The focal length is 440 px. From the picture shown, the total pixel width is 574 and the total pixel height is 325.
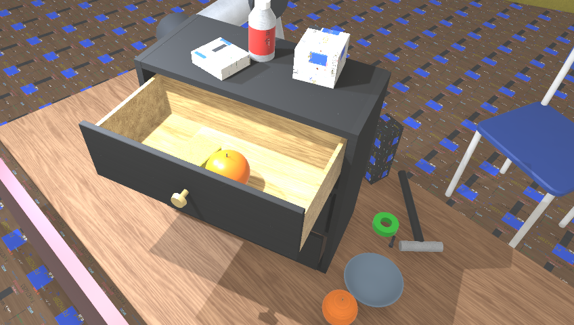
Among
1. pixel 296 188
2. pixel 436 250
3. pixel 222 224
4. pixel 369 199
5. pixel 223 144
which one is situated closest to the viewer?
pixel 222 224

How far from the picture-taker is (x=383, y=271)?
3.562 feet

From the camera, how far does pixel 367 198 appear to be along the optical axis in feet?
4.148

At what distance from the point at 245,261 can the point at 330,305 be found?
9.96 inches

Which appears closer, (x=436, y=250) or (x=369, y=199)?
(x=436, y=250)

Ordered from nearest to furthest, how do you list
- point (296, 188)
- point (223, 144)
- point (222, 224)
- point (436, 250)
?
point (222, 224)
point (296, 188)
point (223, 144)
point (436, 250)

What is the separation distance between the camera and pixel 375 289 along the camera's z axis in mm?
1060

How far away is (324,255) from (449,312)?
327 millimetres

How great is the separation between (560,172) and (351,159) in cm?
129.2

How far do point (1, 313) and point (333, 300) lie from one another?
1.390 metres

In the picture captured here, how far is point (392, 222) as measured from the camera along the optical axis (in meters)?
1.185

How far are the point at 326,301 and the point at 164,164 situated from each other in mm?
491

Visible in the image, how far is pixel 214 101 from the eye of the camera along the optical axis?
898 millimetres

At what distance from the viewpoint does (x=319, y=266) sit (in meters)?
1.083

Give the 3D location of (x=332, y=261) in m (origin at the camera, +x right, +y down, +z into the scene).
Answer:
(0.115, 0.252, 1.113)

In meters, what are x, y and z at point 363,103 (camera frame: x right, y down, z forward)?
(0.143, -0.110, 0.812)

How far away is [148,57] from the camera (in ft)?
2.869

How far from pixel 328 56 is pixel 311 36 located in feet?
0.240

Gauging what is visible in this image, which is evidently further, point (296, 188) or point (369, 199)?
point (369, 199)

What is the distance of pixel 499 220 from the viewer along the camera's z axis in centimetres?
208.6

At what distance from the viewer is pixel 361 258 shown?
3.574 feet

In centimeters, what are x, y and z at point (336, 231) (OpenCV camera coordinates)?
(11.1, 15.3, 97.2)

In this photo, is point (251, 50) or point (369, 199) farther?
point (369, 199)
